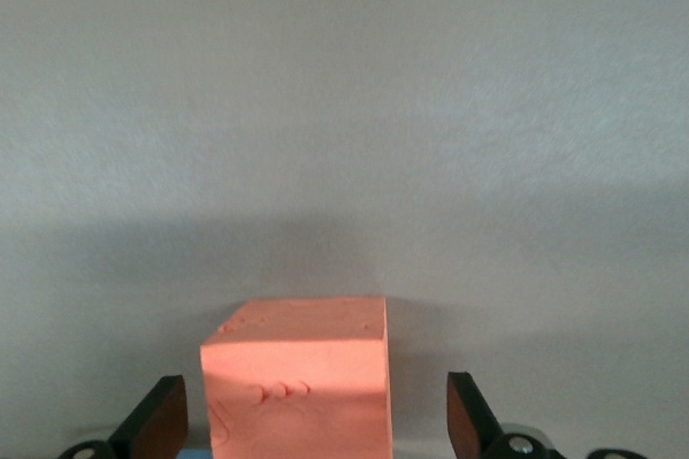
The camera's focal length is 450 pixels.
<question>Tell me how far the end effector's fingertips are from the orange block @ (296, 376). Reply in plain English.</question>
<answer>The straight-line distance between the gripper tips and the orange block @ (296, 376) is 2.8 cm.</answer>
